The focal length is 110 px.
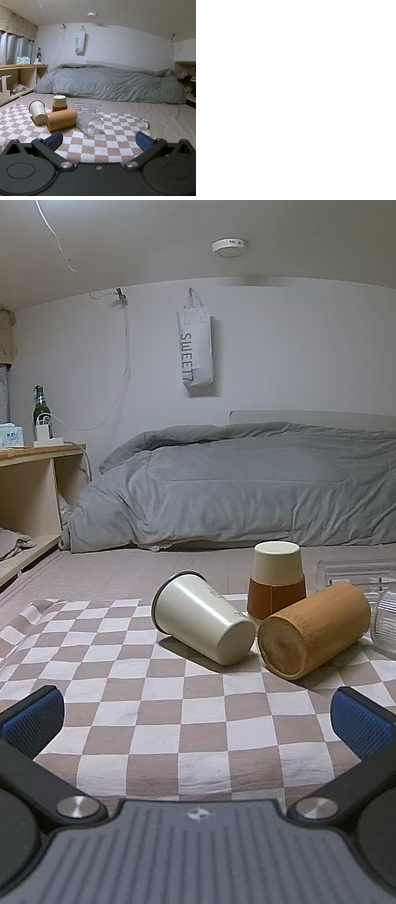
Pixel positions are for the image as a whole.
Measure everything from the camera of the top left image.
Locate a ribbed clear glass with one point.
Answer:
(90, 123)

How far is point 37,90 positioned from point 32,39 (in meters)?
0.88

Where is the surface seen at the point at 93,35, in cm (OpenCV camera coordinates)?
(-7.1, -85.4, 137.9)

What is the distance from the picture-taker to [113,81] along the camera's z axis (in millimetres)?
1232

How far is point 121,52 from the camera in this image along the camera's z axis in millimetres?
1446

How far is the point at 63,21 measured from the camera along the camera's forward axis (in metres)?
1.25

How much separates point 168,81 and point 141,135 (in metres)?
1.54

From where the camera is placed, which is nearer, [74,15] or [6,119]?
[6,119]

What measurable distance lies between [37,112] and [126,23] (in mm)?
1473

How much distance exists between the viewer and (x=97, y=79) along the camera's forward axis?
121.9 centimetres

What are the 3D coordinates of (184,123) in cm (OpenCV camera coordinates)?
(66.8, 18.6, 66.4)

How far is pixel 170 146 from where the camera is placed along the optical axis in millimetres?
74

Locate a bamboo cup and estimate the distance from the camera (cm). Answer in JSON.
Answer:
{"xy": [61, 120], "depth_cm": 38.9}

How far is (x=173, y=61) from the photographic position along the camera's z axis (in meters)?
1.45

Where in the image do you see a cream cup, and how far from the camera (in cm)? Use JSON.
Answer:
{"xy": [37, 112], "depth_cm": 40.9}

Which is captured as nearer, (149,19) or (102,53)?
(149,19)

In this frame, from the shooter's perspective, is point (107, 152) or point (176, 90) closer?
point (107, 152)

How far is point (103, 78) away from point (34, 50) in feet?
3.77

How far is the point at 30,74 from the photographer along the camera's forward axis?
3.803 feet

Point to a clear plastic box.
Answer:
[88,107]

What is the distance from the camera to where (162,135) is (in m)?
0.54
